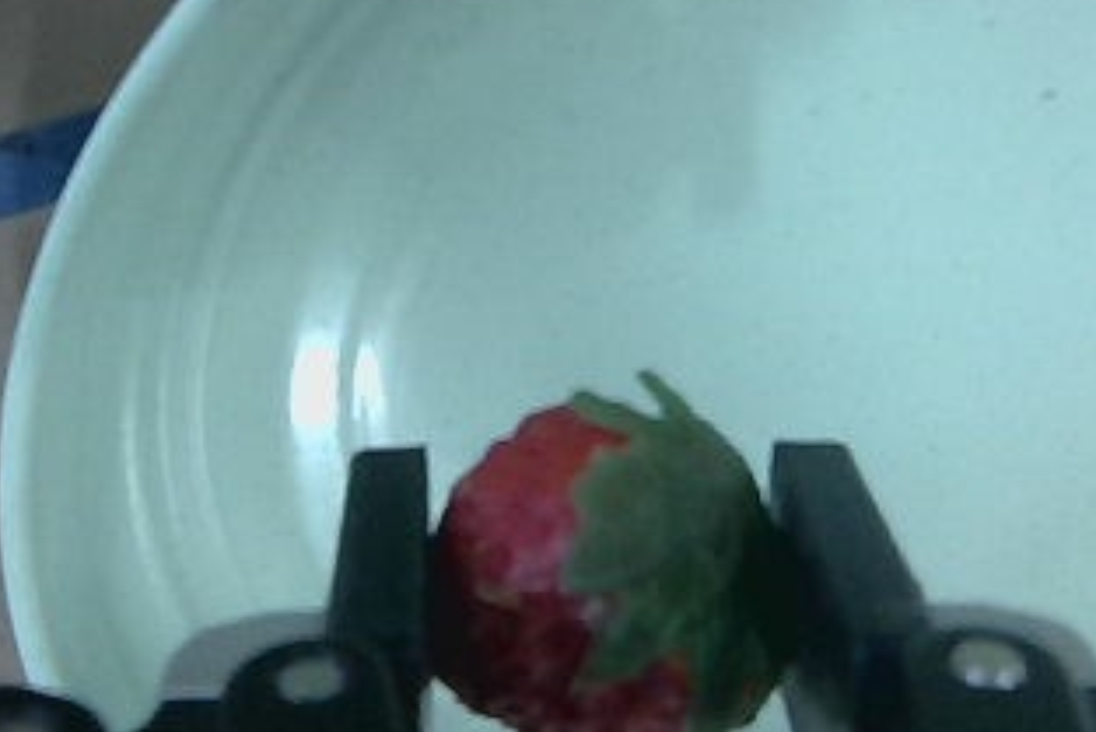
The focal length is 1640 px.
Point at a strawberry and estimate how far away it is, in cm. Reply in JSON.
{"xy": [614, 614], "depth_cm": 13.4}
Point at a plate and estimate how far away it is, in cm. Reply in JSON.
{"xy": [978, 29], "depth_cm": 18.9}
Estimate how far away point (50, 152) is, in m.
0.183
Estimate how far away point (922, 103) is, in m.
0.192
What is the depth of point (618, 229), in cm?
19.1
